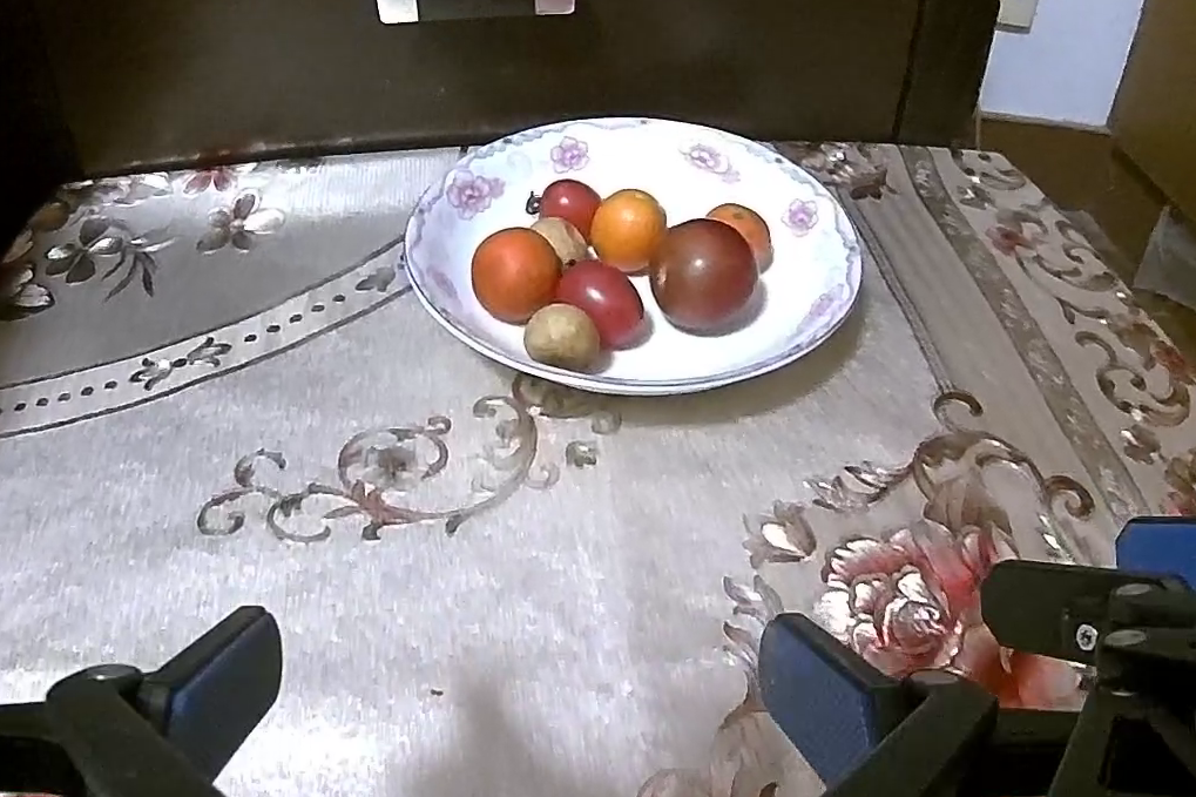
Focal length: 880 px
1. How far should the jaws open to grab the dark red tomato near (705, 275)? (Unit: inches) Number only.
1.6
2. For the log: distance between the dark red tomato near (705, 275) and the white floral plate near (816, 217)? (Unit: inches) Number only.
2.9
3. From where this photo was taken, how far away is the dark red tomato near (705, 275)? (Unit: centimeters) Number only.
30.8
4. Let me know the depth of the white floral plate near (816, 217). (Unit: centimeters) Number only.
34.4
